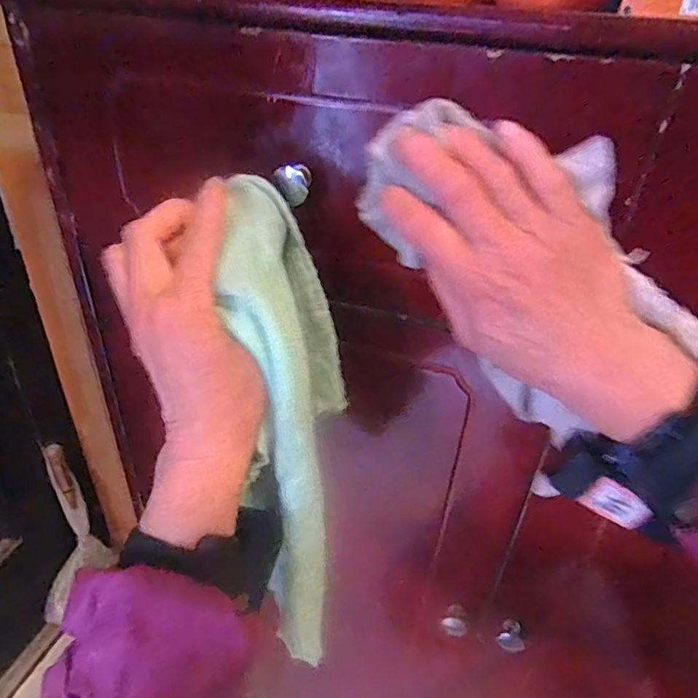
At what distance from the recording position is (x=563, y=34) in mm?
238

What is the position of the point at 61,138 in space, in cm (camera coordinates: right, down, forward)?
(-19.8, -14.5, 35.9)

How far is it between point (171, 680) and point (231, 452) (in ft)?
0.320

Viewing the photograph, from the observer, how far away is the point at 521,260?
247 millimetres

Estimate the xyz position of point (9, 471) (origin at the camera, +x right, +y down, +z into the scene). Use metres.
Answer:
(-0.455, 0.164, 0.697)

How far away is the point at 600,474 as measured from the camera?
0.272 meters

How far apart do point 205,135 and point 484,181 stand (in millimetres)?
193

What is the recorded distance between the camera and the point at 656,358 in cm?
25.3

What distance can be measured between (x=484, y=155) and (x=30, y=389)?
671 millimetres

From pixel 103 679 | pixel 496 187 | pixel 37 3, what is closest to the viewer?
pixel 103 679

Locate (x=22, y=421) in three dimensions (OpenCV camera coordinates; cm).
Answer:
(-43.6, 9.7, 69.6)

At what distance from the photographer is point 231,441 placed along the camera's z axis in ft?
0.852

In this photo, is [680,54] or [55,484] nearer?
[680,54]

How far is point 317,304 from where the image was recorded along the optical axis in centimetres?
31.7

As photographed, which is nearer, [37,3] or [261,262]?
[261,262]

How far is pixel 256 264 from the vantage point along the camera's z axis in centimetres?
26.4

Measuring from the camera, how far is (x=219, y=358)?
0.250m

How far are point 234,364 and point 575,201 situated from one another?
0.186 meters

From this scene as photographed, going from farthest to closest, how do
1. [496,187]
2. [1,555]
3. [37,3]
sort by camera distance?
[1,555], [37,3], [496,187]

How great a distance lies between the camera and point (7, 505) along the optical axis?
2.317 feet

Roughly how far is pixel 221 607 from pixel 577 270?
0.737 ft
